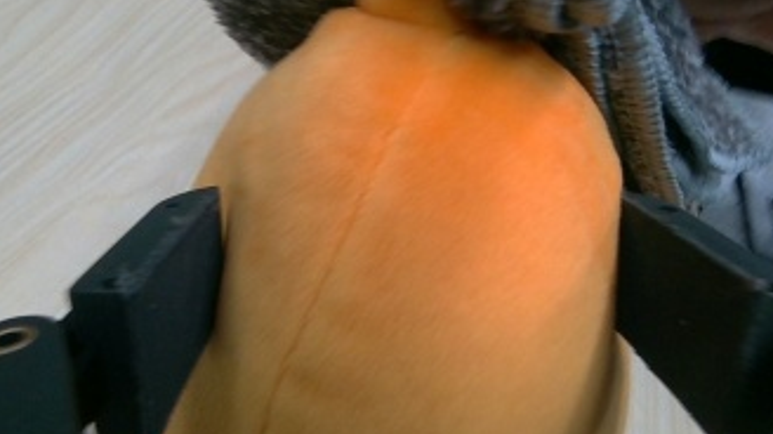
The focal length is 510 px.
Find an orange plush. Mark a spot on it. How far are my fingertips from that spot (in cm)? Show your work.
Where the fingertips would meet: pixel (409, 218), depth: about 11.4 cm
Orange plush: pixel (411, 166), depth: about 9.0 cm
Ahead = object depth - fingertip depth = 9.0 - 11.4 = -2.4 cm
Right of the fingertips: about -0.2 cm
Down from the fingertips: about -1.1 cm
Total distance = sqrt(ahead^2 + right^2 + down^2) = sqrt((-2.4)^2 + (-0.2)^2 + (-1.1)^2) = 2.6 cm
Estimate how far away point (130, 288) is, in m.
0.062
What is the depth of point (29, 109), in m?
0.234
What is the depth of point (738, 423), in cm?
7.0
